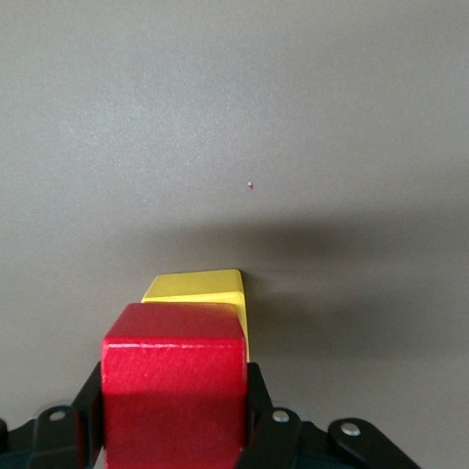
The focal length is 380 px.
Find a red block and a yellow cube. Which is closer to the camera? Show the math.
Red block: pixel (173, 362), depth ~ 12.8 cm
Yellow cube: pixel (208, 285), depth ~ 19.2 cm
Comparison: 12.8 < 19.2
Answer: red block
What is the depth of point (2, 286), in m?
0.231
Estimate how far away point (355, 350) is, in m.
0.228
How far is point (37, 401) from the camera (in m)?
0.242
